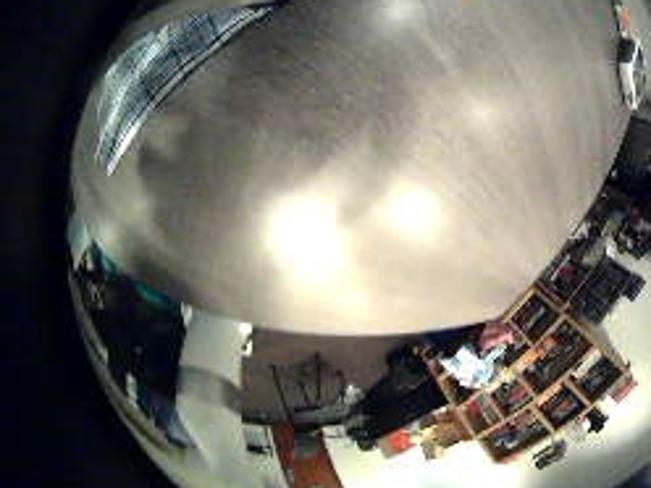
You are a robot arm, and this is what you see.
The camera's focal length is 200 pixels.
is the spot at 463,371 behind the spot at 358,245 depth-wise Yes
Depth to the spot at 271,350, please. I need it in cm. 165.9 cm
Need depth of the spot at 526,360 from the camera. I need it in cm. 94.4 cm
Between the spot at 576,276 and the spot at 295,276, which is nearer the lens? The spot at 295,276
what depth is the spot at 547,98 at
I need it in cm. 8.3 cm
